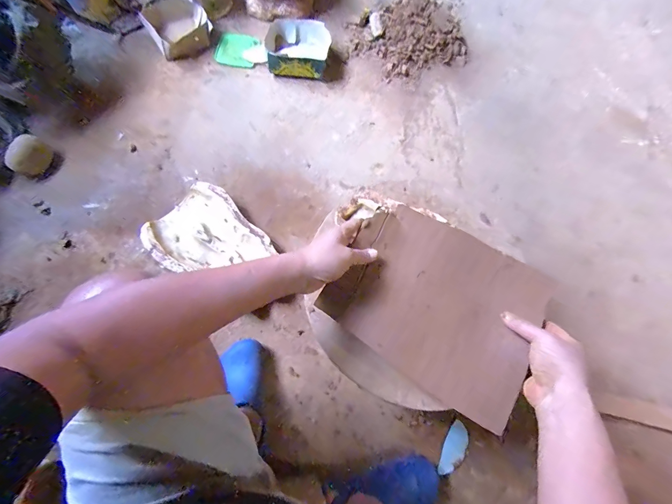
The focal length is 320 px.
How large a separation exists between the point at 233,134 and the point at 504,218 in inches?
34.42

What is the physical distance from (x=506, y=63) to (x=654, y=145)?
1.807ft

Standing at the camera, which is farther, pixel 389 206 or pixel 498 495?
pixel 498 495

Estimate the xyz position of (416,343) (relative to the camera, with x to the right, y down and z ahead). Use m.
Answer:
(0.121, 0.138, 0.483)

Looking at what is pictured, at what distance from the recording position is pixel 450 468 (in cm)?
71.6

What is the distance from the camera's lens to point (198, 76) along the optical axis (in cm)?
100.9

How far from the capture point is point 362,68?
1073 millimetres

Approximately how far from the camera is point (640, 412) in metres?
0.781

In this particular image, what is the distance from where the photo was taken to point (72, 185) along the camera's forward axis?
33.54 inches

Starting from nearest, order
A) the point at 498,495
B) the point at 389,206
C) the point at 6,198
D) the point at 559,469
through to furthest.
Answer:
1. the point at 559,469
2. the point at 389,206
3. the point at 498,495
4. the point at 6,198

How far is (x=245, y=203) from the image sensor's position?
2.763ft

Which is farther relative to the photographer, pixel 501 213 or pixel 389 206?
pixel 501 213

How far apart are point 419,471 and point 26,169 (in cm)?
124.4

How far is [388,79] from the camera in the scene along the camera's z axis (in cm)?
106.5

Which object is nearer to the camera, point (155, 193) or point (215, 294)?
point (215, 294)

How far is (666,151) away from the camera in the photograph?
1050 millimetres

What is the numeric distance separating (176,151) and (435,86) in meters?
0.857

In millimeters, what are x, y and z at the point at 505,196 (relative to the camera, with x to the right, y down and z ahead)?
(471, -156, 891)

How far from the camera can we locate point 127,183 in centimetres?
77.1

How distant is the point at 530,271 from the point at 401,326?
21.5cm

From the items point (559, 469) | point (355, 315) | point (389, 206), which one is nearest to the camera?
point (559, 469)

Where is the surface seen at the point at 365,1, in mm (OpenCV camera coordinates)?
(106, -921, 1159)

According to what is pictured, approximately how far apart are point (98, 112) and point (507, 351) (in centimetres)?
156.2
